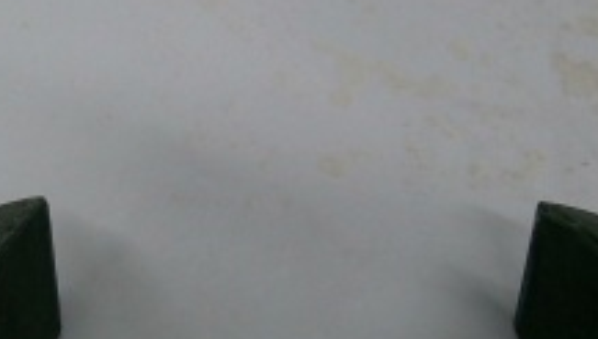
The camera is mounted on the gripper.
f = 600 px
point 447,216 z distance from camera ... 12 centimeters
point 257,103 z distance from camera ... 12 centimeters
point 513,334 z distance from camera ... 10 centimeters
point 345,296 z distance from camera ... 10 centimeters
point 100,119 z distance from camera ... 12 centimeters
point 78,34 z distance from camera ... 13 centimeters
